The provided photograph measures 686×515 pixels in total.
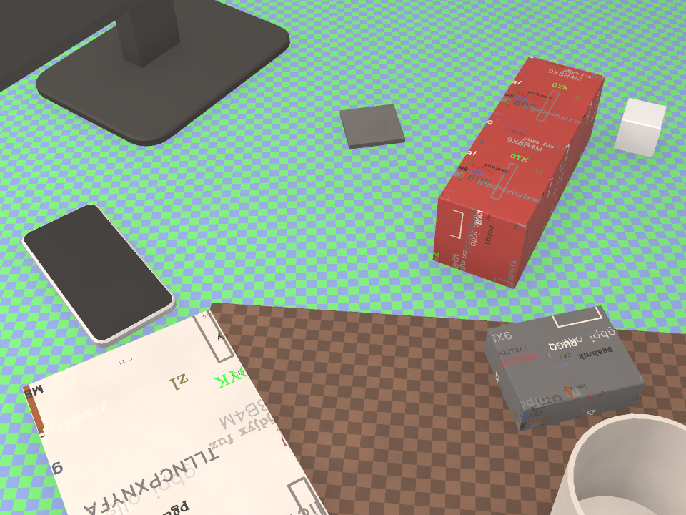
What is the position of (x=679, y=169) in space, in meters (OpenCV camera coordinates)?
(0.295, -0.077, 0.763)

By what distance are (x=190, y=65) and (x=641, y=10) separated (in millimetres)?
484

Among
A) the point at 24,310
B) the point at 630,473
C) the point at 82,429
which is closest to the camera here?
the point at 630,473

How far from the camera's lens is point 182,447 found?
1.857 feet

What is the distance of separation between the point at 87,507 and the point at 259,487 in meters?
0.106

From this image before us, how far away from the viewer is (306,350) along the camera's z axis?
0.635 meters

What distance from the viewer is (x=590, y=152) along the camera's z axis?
30.70 inches

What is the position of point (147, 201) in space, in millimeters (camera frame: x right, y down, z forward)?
(-168, -48, 746)

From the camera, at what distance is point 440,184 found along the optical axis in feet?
2.477

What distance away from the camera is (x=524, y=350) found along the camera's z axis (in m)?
0.598

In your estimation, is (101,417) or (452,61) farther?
(452,61)

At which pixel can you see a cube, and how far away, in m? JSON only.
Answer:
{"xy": [640, 127], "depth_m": 0.756}

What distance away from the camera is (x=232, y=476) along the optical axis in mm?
551

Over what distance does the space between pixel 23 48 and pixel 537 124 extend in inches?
16.79

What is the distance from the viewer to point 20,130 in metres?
0.814

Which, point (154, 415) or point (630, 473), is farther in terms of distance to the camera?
point (154, 415)

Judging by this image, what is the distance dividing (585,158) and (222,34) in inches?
15.34

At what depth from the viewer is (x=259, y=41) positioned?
88.9 centimetres
